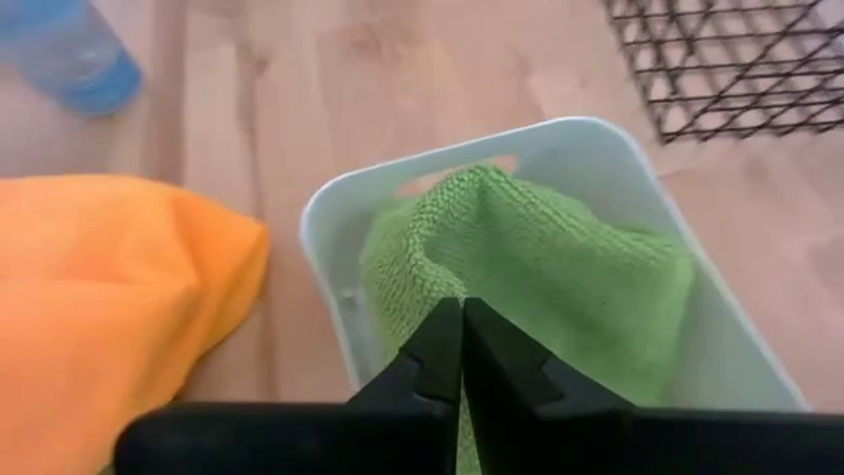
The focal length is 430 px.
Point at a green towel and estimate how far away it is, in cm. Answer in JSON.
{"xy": [493, 239], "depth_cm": 14.0}
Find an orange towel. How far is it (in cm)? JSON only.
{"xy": [133, 263], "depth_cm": 17.5}
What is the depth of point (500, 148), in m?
0.173
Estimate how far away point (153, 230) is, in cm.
18.4
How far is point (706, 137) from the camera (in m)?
0.268
